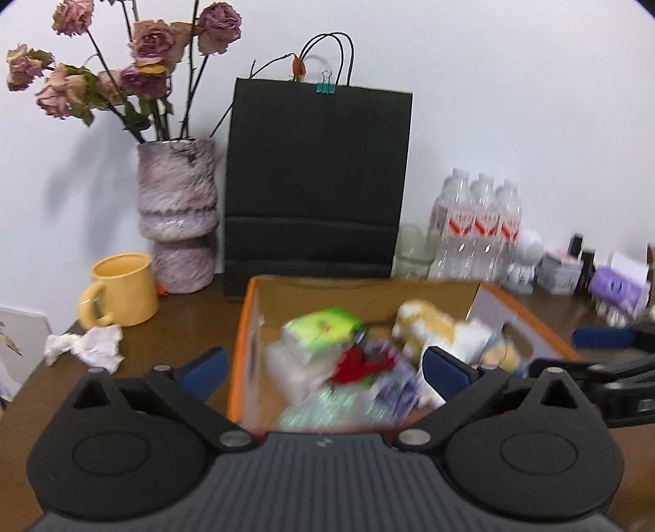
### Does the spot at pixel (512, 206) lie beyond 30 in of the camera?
No.

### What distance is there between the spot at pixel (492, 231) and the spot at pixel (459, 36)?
Approx. 405 mm.

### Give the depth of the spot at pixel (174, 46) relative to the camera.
Approx. 249 mm.

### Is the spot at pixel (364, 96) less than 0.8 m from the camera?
Yes.

